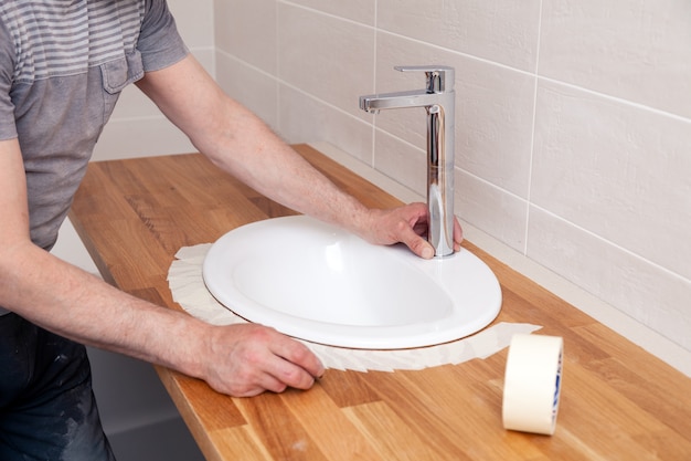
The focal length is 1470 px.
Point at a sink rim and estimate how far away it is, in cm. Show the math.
Location: (361, 333)
Opposite edges: (202, 273), (500, 308)
Size in the image = sqrt((500 - 202)**2 + (308 - 273)**2) = 300 px
Real size ~ 42.6 cm
Depth = focal length * real size / size in the image = 1470 * 42.6 / 300 = 208.7 cm
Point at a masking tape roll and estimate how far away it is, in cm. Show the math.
Location: (532, 384)
Opposite edges: (528, 431), (538, 335)
Size in the image = sqrt((538 - 528)**2 + (431 - 335)**2) = 97 px
Real size ~ 11.7 cm
Depth = focal length * real size / size in the image = 1470 * 11.7 / 97 = 177.3 cm
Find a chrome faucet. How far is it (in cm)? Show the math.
Location: (435, 145)
Opposite edges: (417, 65), (450, 253)
Size in the image = sqrt((450 - 417)**2 + (253 - 65)**2) = 191 px
Real size ~ 29.1 cm
Depth = focal length * real size / size in the image = 1470 * 29.1 / 191 = 224.0 cm
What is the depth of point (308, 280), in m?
2.413
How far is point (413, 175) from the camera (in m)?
2.653
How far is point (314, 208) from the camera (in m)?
2.396
